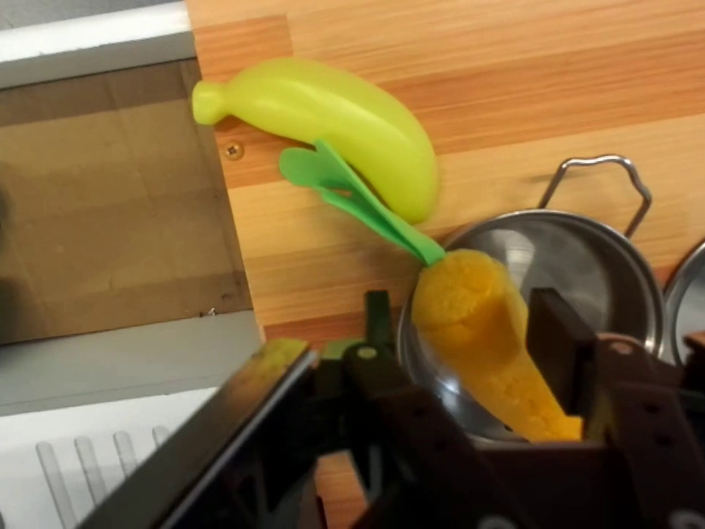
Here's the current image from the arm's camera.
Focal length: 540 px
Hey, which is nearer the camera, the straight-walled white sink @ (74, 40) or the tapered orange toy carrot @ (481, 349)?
The tapered orange toy carrot, by the look of it.
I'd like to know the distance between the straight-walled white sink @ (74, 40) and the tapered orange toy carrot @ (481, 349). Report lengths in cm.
It comes to 20.6cm.
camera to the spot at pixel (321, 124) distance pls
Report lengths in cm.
I'd say 19.3cm.
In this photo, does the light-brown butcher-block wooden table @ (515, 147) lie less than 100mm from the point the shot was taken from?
no
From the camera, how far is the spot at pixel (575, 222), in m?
Close to 0.207m.
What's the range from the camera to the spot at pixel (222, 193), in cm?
Depth: 32.9cm.
